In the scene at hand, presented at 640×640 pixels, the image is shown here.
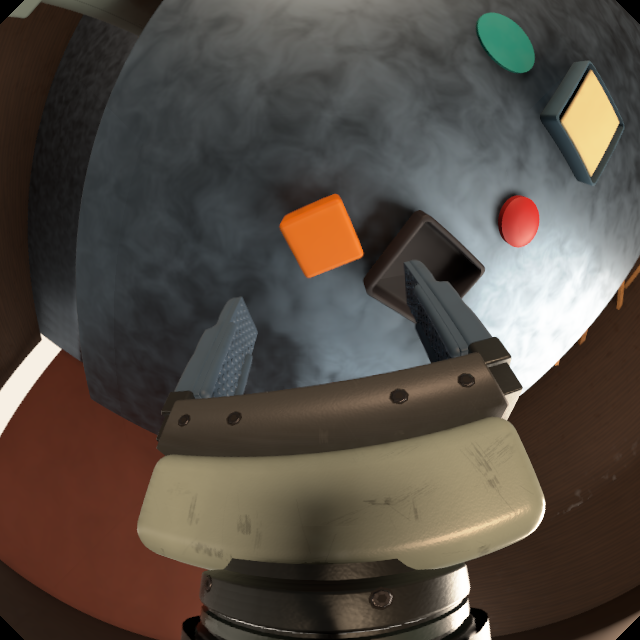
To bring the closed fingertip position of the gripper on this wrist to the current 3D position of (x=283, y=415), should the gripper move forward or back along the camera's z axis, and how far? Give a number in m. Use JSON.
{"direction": "back", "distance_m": 0.090}

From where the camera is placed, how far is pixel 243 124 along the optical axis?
241mm

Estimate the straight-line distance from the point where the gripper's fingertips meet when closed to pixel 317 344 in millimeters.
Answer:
282

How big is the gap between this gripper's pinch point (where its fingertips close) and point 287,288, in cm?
22.5

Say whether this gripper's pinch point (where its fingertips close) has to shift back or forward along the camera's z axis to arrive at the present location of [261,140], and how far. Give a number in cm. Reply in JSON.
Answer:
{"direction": "forward", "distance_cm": 10.1}

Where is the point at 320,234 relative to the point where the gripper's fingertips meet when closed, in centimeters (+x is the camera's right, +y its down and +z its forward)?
(-0.3, -8.1, 12.3)

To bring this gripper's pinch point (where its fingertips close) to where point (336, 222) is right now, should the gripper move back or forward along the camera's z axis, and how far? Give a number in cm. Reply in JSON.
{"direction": "forward", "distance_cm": 11.5}

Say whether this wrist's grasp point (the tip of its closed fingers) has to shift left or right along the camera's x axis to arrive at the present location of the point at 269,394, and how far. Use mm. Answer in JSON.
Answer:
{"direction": "left", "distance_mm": 17}

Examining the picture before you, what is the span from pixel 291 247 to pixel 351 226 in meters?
0.07

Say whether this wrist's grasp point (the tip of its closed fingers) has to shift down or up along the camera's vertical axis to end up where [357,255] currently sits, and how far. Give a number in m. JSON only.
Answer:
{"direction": "up", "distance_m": 0.061}

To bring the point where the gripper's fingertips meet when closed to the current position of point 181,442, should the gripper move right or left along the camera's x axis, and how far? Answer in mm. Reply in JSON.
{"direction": "left", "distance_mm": 42}

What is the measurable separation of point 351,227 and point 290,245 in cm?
7.0

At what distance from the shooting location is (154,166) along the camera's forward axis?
10.22 inches

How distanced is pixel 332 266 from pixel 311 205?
7.6 centimetres

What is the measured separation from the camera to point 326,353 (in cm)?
44.1

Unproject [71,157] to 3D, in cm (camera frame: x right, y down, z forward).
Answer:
(-139.3, -91.1, 78.4)

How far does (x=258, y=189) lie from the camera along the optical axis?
11.42 inches

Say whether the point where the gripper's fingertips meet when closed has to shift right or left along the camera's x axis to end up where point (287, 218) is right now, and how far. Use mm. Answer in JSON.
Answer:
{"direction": "left", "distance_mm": 40}

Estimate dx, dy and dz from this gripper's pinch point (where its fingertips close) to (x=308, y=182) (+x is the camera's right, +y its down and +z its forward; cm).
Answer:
(-1.7, -15.3, 13.3)

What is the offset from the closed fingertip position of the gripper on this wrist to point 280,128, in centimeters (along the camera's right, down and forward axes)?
(-4.9, -21.0, 9.4)
